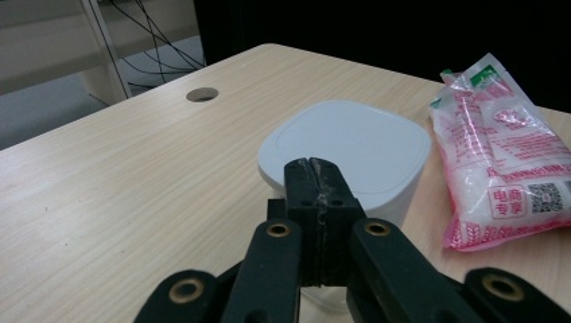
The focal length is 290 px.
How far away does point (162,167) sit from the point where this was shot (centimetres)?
31.8 centimetres
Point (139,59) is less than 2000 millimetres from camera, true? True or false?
True
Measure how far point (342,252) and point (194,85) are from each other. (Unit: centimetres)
46.5 centimetres
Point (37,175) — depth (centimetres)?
30.8 centimetres
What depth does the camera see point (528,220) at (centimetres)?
21.5 centimetres
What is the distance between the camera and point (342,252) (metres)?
0.082 metres
